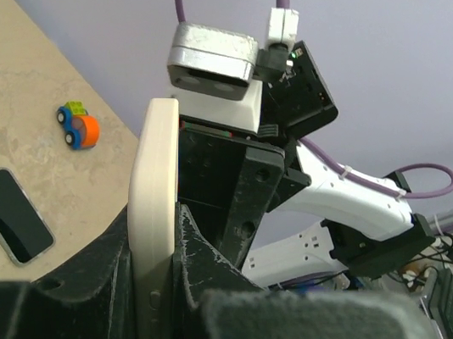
| width across the toy car | 63 mm. |
| the toy car len | 99 mm. |
| Distance (the phone located at (8, 210), the toy car located at (80, 124)) | 218 mm. |
| more distant: the phone located at (8, 210) or the toy car | The toy car. |
